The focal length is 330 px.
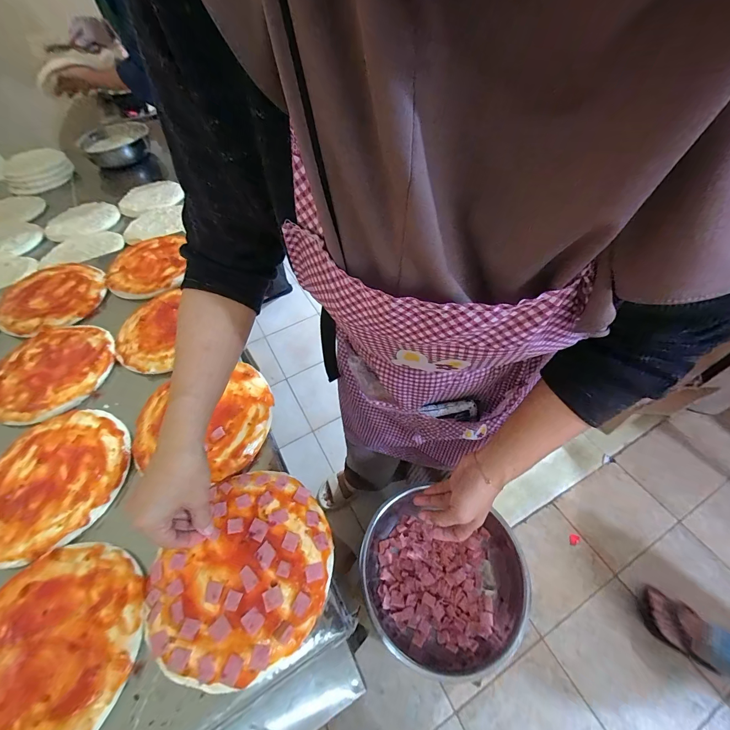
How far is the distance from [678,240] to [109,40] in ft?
5.482

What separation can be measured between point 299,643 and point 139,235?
1041mm

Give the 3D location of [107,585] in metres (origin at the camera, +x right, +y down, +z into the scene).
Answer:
(-0.286, 0.245, 0.362)

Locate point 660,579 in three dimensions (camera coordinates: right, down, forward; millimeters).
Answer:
(888, 646, 978)

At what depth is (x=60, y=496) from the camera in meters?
0.426

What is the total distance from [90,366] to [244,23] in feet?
1.999

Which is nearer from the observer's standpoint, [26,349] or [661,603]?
[26,349]

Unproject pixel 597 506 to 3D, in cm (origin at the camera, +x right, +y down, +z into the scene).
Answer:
(81.1, 49.6, 113.6)

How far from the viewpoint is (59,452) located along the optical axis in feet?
1.514

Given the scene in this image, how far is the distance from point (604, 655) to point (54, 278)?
5.464 ft

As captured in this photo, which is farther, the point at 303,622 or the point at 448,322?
the point at 303,622

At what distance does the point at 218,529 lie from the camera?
38.2 cm

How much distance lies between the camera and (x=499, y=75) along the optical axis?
0.130 meters

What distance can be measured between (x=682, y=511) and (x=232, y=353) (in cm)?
152.9

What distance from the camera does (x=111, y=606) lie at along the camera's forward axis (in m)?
0.347

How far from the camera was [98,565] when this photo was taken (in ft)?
1.230

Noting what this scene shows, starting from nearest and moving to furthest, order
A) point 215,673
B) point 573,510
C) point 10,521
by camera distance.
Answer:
point 215,673
point 10,521
point 573,510

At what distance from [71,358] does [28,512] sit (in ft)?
0.871

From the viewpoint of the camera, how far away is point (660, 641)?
0.908m

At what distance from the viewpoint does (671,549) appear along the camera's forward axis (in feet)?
3.426

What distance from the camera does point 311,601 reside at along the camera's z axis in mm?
334

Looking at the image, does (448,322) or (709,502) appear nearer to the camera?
(448,322)

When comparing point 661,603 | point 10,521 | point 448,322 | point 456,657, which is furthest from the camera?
point 661,603
